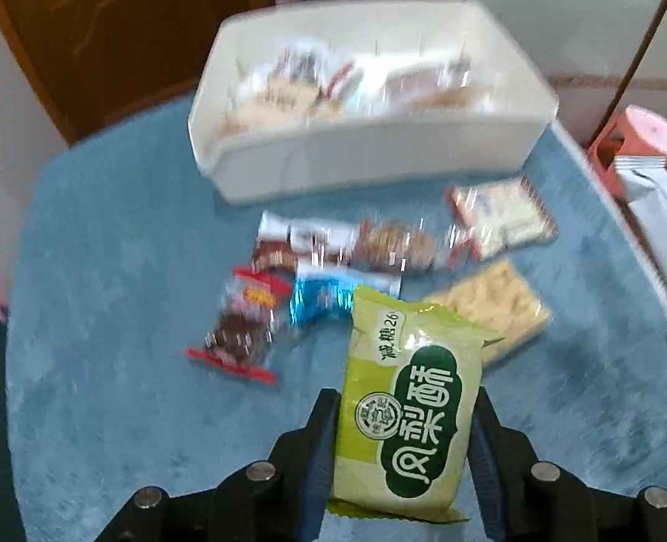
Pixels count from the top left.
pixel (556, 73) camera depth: 0.898 m
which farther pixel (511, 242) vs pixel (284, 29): pixel (284, 29)
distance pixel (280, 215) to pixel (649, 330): 0.347 m
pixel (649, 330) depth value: 0.250 m
